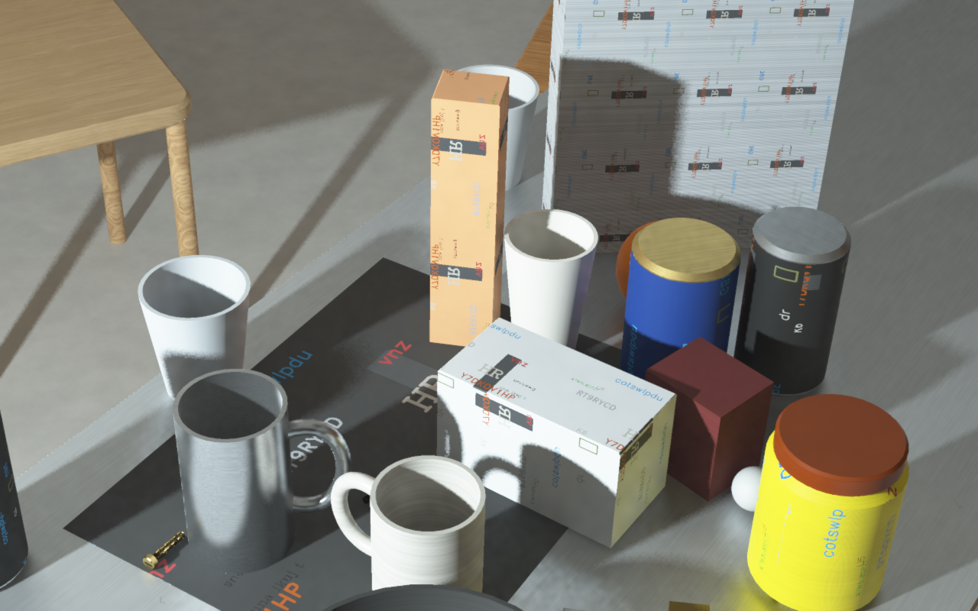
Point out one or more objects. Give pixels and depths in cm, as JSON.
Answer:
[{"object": "bolt", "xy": [163, 551], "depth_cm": 99.3}, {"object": "cup", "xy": [195, 298], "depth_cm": 112.3}]

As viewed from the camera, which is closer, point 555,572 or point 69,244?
point 555,572

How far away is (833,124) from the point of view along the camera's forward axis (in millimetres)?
1445

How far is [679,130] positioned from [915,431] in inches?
11.14

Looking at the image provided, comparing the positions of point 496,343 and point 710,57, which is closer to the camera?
point 496,343

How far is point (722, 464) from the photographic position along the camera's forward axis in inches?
40.95

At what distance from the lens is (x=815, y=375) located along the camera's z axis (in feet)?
3.710

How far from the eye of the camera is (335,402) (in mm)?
1119

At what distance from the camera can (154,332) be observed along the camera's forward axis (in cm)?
107.3

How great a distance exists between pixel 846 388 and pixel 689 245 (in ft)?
0.542

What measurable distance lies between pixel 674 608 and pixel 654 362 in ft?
0.712

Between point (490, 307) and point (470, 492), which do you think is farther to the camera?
point (490, 307)

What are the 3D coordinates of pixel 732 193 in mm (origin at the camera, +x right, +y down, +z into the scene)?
(189, -87, 1250)

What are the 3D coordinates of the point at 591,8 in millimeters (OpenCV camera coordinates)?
(72, -211, 1142)

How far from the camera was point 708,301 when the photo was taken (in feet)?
3.534

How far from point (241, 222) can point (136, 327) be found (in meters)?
0.321

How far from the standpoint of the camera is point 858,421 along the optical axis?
94.5 cm

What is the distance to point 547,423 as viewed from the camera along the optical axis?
98.9 cm
